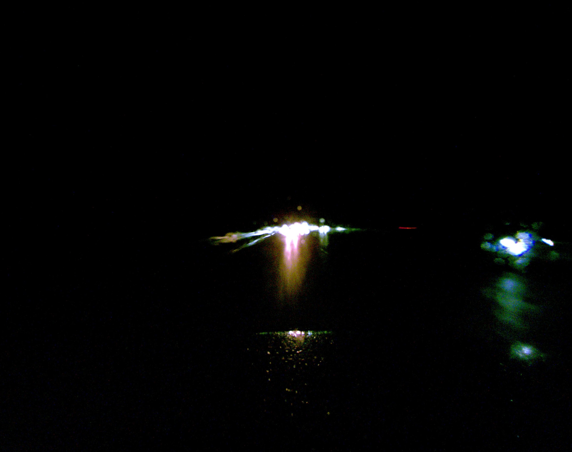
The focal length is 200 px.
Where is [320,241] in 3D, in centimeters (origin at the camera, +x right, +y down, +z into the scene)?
(336, 136, 2014)

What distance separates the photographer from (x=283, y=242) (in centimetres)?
2091

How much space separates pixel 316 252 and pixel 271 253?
2855mm

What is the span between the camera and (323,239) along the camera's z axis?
78.3ft

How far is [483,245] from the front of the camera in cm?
847

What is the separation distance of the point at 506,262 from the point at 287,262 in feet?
28.2

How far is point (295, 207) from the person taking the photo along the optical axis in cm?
315

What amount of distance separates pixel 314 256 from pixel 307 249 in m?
3.31

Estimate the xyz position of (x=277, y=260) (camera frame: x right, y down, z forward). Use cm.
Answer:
(-48, 160, 997)

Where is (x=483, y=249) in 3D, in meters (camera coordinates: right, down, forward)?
(8.09, 0.86, 8.27)

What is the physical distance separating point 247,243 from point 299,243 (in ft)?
18.0

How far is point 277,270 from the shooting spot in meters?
7.76

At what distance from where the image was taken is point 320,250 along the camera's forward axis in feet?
44.2

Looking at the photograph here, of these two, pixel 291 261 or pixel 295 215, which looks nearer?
pixel 295 215

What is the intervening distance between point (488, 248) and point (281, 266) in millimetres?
8503

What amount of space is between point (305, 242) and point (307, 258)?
33.8ft

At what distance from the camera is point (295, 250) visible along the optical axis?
544 inches

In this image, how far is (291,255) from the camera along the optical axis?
11.8m

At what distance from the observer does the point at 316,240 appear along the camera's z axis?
2218cm

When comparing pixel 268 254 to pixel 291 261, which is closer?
pixel 291 261

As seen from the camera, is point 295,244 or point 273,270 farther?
point 295,244

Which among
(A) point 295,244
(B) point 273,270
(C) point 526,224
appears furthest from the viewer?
(C) point 526,224

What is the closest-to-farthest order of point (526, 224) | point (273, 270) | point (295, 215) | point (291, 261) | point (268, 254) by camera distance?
point (295, 215) < point (273, 270) < point (291, 261) < point (268, 254) < point (526, 224)
